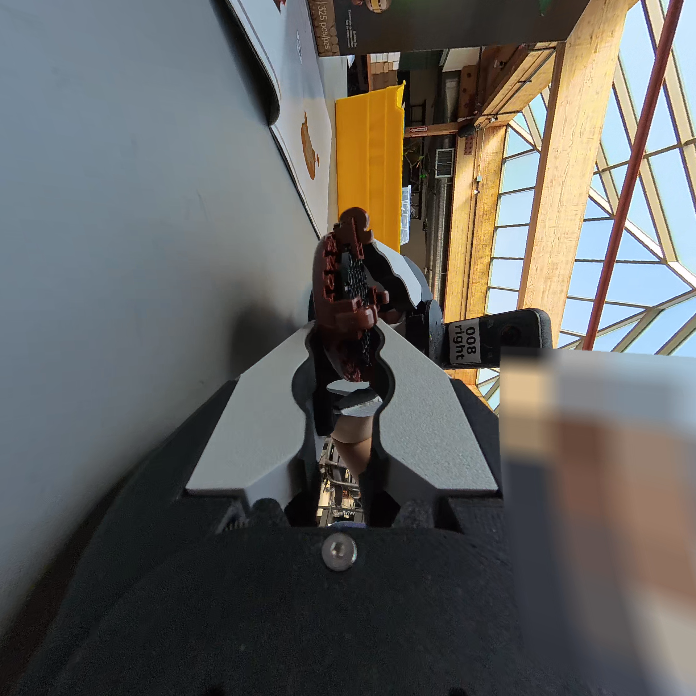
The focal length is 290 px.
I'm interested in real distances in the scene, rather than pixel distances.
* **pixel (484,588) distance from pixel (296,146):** 11.4 inches
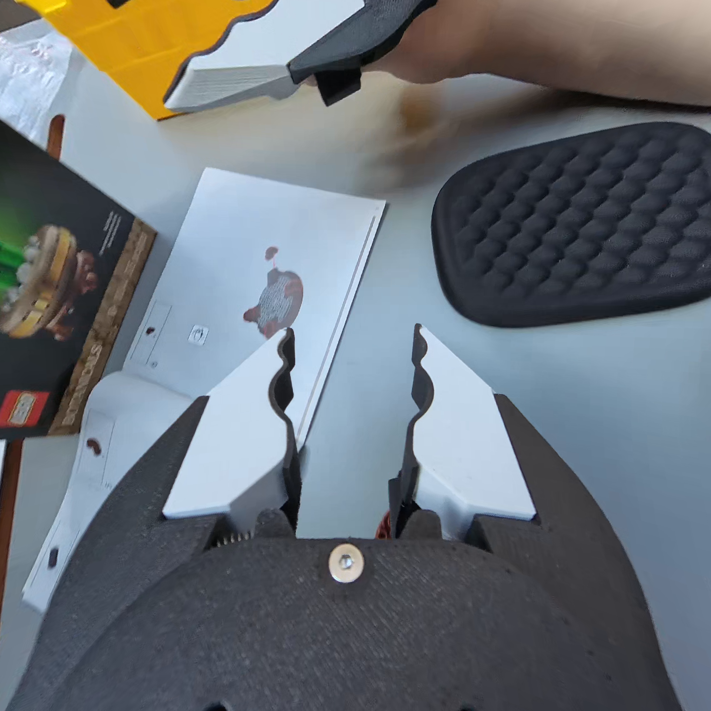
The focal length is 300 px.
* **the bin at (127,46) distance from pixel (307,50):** 8.5 inches
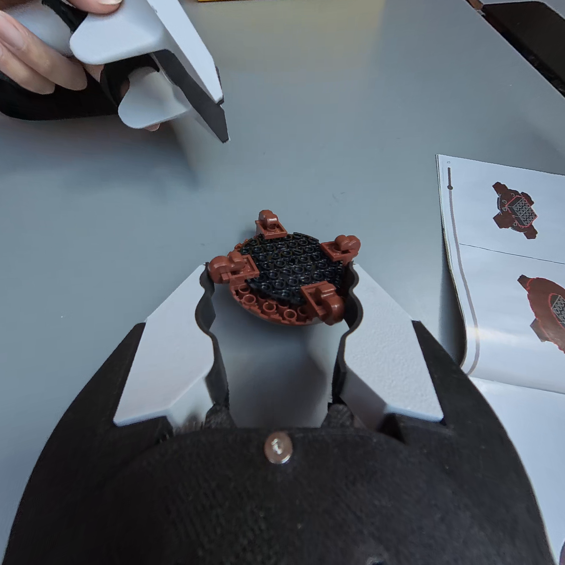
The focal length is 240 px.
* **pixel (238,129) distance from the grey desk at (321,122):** 3.2 inches
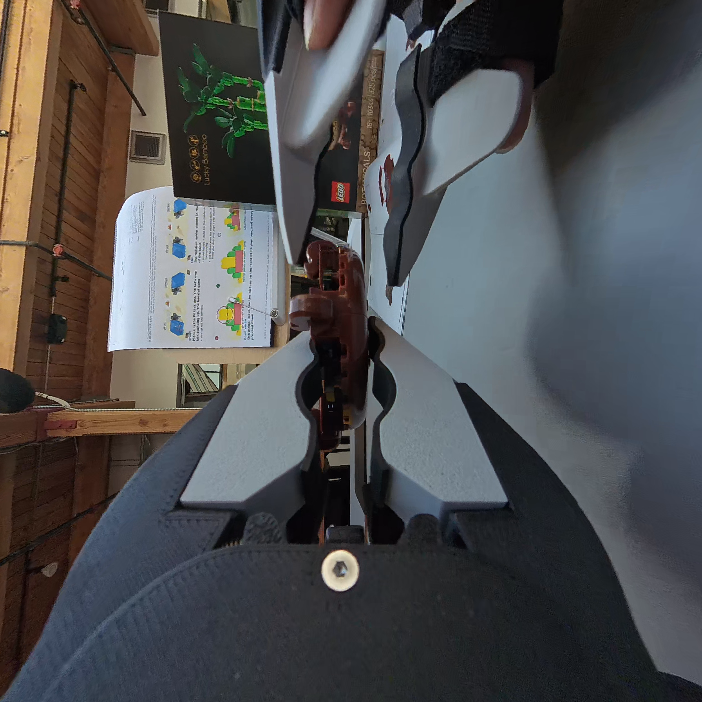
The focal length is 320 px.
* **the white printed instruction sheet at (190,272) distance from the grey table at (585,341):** 22.2 inches
